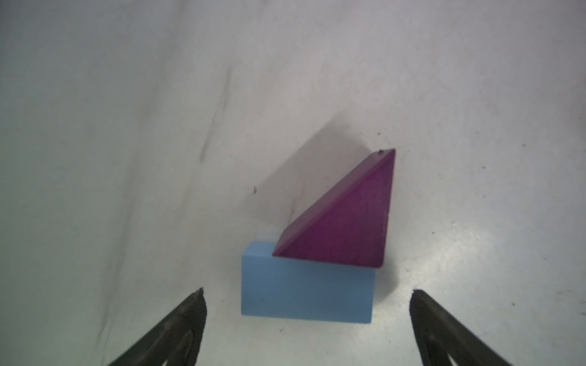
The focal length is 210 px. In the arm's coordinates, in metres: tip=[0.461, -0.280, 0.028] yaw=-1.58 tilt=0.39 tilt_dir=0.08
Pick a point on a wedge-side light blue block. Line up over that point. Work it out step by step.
Wedge-side light blue block: at (285, 297)
Where the gripper would land: (299, 298)
Error right in the picture ≈ -0.006 m
Error up in the picture ≈ 0.005 m
Picture right, in the arm's axes = (cos(yaw), sin(yaw)) = (cos(-1.58), sin(-1.58)) = (-0.009, -1.000)
Picture up, in the arm's axes = (-sin(yaw), cos(yaw)) = (1.000, -0.009)
Move = error right × picture right + error up × picture up = -0.006 × (-0.009, -1.000) + 0.005 × (1.000, -0.009) = (0.005, 0.006) m
Goal = tip + move = (0.461, -0.280) + (0.005, 0.006) = (0.466, -0.274) m
Distance to move = √(0.005² + 0.006²) = 0.008 m
Already lined up (within 0.02 m)? 0.008 < 0.02, so yes
